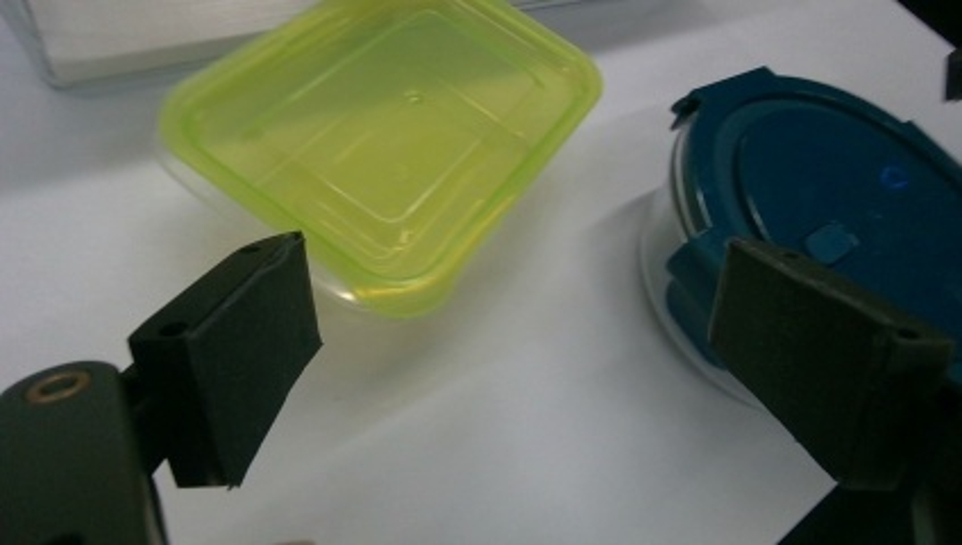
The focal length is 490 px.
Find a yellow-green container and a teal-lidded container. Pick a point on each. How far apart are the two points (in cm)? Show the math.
Yellow-green container: at (389, 137), depth ≈ 17.5 cm
Teal-lidded container: at (842, 185), depth ≈ 18.3 cm
Gap across the image ≈ 17.0 cm
Depth gap = 18.3 - 17.5 = 0.8 cm
Total distance = √(gap across the image² + depth gap²) = √(17.0² + 0.8²) = 17.0 cm
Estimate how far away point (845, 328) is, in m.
0.072
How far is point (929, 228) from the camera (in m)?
0.183
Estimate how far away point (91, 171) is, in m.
0.188
